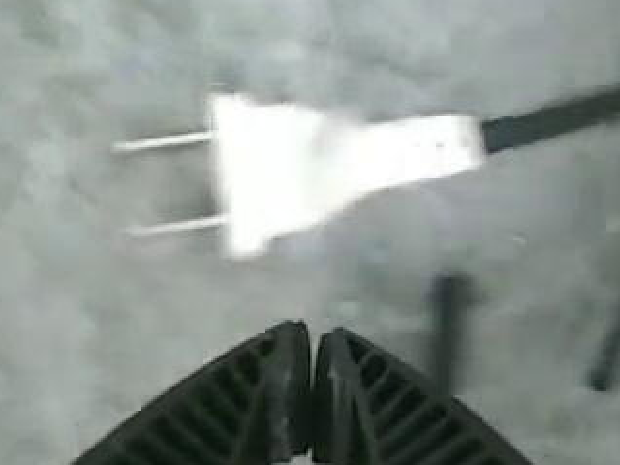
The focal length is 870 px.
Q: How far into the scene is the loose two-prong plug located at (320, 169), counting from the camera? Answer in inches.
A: 5.6
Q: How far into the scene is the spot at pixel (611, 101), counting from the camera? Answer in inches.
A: 5.8
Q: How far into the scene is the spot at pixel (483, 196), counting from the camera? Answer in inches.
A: 5.9
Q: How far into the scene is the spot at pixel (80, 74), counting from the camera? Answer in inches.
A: 5.2
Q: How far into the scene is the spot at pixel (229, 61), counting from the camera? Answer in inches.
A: 5.3
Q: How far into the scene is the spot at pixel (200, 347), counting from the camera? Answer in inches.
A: 5.8
